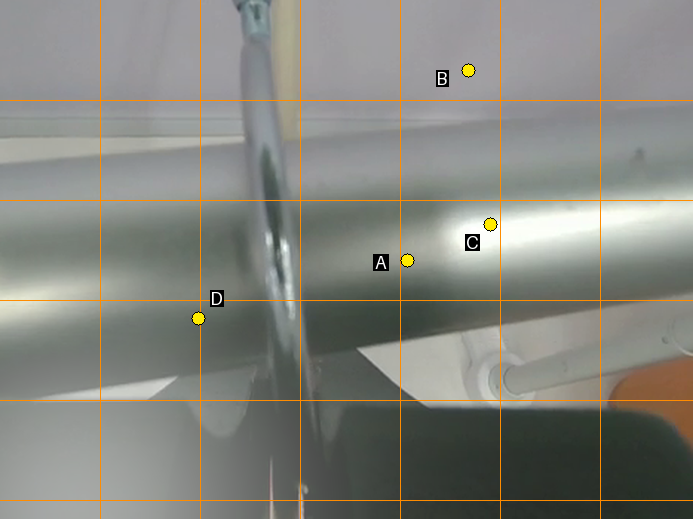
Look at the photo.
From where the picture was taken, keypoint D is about 85 mm away.
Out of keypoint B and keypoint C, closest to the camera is keypoint C.
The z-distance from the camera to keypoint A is 90 mm.
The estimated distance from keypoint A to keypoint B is 529 mm.
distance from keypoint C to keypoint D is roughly 47 mm
